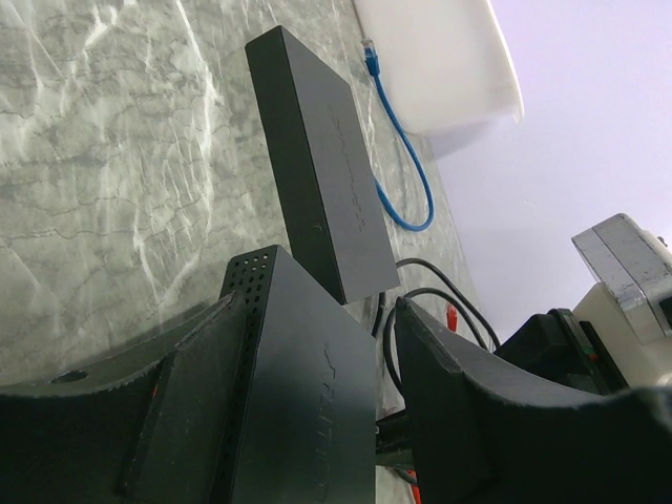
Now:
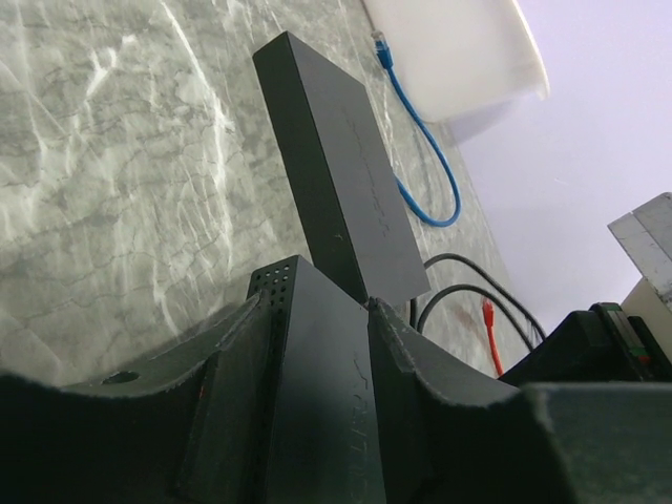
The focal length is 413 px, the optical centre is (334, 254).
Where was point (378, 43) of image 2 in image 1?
[367, 50]
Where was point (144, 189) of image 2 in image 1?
[132, 142]
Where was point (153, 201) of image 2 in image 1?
[141, 154]
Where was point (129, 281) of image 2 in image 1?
[111, 224]
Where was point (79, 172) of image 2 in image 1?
[72, 114]
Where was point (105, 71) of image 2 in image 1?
[105, 27]
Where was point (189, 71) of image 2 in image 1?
[185, 43]
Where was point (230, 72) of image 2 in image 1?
[224, 51]
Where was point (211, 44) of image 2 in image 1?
[208, 22]
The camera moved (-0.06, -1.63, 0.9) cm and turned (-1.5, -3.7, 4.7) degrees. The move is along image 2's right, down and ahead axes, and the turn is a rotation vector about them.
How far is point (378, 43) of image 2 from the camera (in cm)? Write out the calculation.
In image 1: (367, 50)
Lens distortion: small
With the camera's turn undone = (367, 50) rotated by (1.5, 3.7, -4.7) degrees = (377, 32)
Disparity in y = 32 - 43 = -11 px
Pixels from centre = 32 - 254 = -222 px
Depth = (focal length * move down - pixels from centre * move ahead) / disparity = (413 * (-1.63) - (-222) * 0.9) / (-11) = (-673.19 - (-199.8)) / (-11) = -473.39 / (-11) = 43.0 cm
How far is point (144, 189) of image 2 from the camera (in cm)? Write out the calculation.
In image 1: (132, 142)
Lens distortion: small
With the camera's turn undone = (132, 142) rotated by (1.5, 3.7, -4.7) degrees = (154, 149)
Disparity in y = 149 - 189 = -40 px
Pixels from centre = 149 - 254 = -105 px
Depth = (focal length * move down - pixels from centre * move ahead) / disparity = (413 * (-1.63) - (-105) * 0.9) / (-40) = (-673.19 - (-94.5)) / (-40) = -578.69 / (-40) = 14.5 cm
